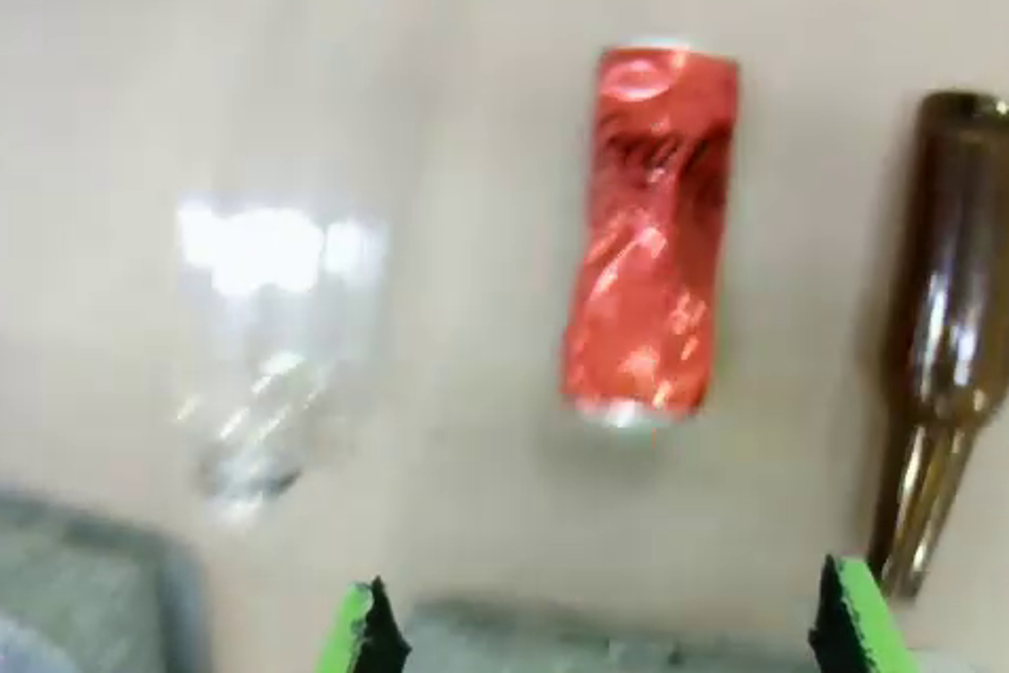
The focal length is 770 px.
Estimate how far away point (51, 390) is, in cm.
33.4
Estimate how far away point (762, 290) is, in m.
0.281
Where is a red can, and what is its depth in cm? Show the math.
Location: (650, 263)
Endpoints: (631, 419), (668, 48)
Apparent size = √((668 − 631)² + (419 − 48)²) = 373 px
Real size ≈ 13.0 cm
Depth = focal length × real size ÷ apparent size = 770 × 13.0 ÷ 373 = 26.8 cm
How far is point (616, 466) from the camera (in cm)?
30.0
